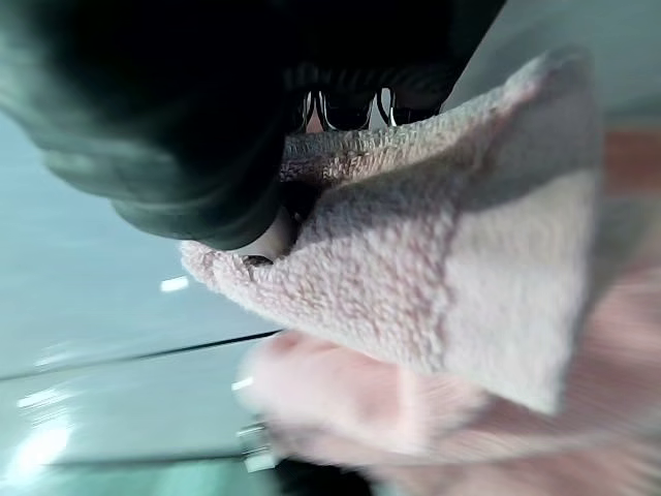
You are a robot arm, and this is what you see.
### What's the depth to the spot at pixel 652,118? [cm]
24.4 cm.

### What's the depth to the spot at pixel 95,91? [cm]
4.3 cm.

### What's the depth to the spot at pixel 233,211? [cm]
7.5 cm.

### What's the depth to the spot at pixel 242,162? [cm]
6.5 cm.

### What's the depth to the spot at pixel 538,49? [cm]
23.1 cm.

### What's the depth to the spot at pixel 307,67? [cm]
7.3 cm.

